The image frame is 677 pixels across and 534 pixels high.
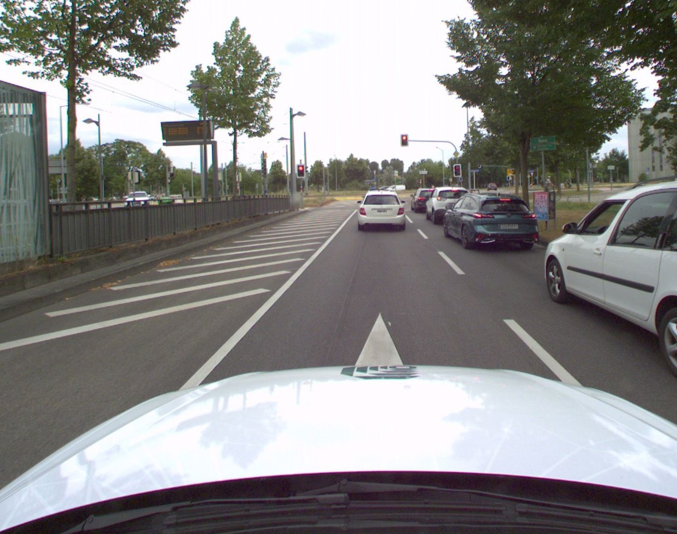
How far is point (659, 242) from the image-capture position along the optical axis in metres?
3.80

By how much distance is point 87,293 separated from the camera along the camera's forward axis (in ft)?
24.4

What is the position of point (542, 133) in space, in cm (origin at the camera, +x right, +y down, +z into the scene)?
(729, -465, 1551)

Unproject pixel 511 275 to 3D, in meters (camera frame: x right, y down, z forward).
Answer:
(3.09, 0.14, 8.14)

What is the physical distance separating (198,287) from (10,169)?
3.14 m

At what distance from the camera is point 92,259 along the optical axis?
8559 millimetres

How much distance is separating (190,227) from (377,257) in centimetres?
580

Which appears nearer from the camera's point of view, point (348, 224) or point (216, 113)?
point (216, 113)

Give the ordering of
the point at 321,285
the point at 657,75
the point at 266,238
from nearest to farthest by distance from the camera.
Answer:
the point at 321,285, the point at 657,75, the point at 266,238

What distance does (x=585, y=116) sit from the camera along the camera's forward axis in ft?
47.9

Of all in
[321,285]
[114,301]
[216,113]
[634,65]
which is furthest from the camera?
[216,113]

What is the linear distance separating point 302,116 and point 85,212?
21.7 m

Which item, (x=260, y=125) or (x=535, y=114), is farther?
(x=260, y=125)

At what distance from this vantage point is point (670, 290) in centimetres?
368

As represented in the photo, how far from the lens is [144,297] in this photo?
7082mm

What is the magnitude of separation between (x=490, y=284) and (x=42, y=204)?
283 inches

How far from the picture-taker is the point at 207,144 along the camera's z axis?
49.3 feet

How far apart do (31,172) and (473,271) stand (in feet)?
24.5

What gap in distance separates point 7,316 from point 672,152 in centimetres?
7160

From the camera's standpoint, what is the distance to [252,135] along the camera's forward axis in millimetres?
18900

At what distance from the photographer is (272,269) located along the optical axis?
9.14 meters

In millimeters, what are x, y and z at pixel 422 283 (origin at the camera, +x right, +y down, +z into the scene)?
(1352, 247, 7441)

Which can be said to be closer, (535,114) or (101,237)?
(101,237)
